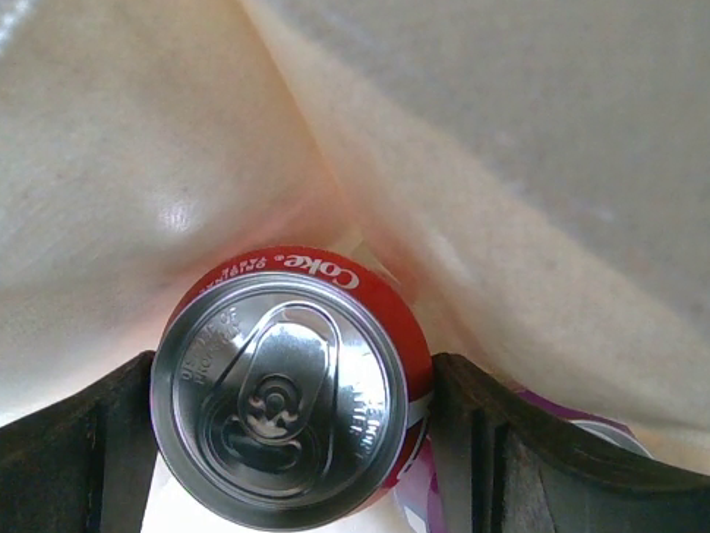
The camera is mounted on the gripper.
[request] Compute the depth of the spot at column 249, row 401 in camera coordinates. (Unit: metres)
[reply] 0.121
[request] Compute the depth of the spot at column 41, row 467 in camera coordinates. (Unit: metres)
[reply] 0.075
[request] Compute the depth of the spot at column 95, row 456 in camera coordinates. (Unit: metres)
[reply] 0.091
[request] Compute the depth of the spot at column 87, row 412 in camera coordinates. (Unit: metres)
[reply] 0.095
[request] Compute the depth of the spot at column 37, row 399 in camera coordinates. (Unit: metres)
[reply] 0.156
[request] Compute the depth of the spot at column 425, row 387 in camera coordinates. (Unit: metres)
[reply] 0.128
